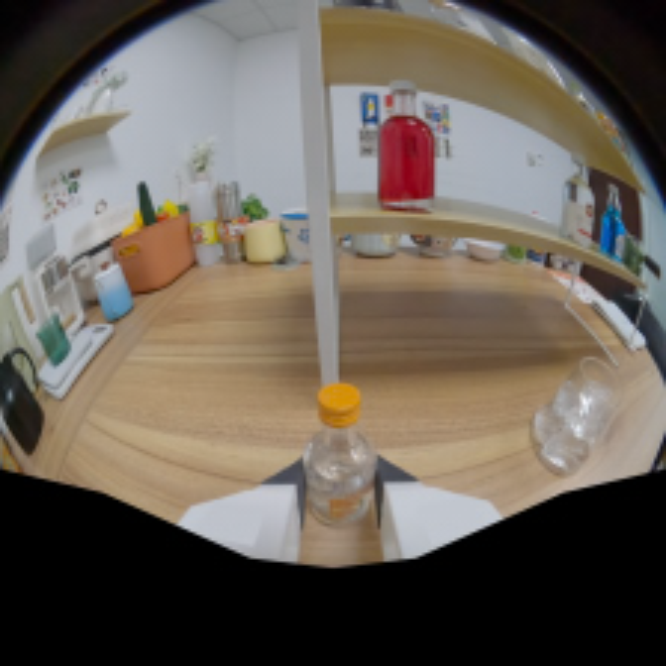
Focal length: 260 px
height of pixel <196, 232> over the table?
around 9.3 centimeters
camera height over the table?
around 18.1 centimeters
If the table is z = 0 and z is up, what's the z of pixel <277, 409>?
around 0.0 centimeters
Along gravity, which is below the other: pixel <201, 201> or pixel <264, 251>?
pixel <264, 251>
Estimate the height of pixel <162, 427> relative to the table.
around 0.0 centimeters
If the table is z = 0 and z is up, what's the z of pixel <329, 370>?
around 4.8 centimeters
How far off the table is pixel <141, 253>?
around 9.9 centimeters
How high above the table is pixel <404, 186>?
around 17.6 centimeters
